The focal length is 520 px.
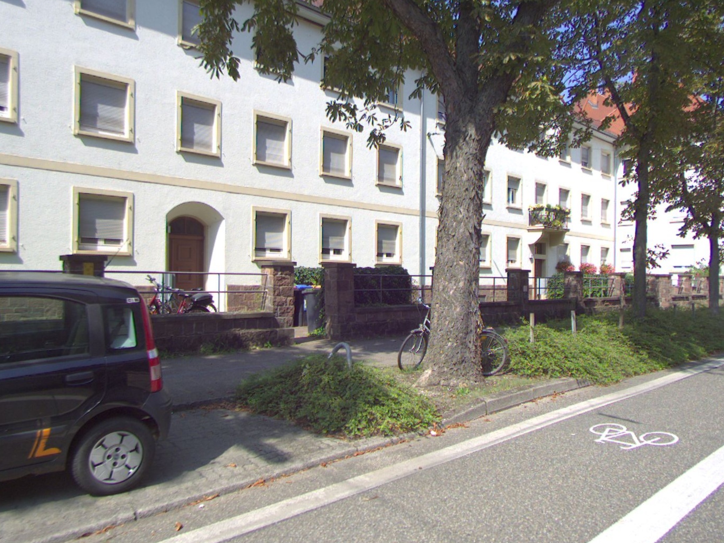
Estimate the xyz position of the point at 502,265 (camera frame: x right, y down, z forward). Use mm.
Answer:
(6853, -270, 26111)

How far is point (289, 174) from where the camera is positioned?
17.5 m

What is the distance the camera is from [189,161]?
15.2 metres

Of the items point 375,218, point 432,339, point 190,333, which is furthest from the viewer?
point 375,218

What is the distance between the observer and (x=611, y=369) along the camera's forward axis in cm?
830

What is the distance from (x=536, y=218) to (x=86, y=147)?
71.6ft

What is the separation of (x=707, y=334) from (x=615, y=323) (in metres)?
2.67

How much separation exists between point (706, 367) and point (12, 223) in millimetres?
14822

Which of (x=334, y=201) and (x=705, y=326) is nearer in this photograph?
(x=705, y=326)

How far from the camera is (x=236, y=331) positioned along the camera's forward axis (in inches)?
374

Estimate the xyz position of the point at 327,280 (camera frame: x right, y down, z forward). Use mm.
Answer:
(-761, 191, 11458)

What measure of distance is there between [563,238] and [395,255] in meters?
12.3

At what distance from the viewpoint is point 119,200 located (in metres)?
13.9

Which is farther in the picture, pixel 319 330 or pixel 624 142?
pixel 624 142

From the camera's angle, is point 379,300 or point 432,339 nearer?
point 432,339

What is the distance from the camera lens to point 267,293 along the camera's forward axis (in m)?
10.2

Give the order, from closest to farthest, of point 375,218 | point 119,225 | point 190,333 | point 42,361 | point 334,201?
point 42,361, point 190,333, point 119,225, point 334,201, point 375,218

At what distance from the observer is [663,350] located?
1001 centimetres

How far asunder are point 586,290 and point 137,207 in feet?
60.4

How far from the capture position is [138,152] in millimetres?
14159

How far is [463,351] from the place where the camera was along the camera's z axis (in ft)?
23.2

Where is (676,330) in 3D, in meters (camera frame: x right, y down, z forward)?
(6.40, 1.15, 11.01)

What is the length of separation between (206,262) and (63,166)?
15.7 feet
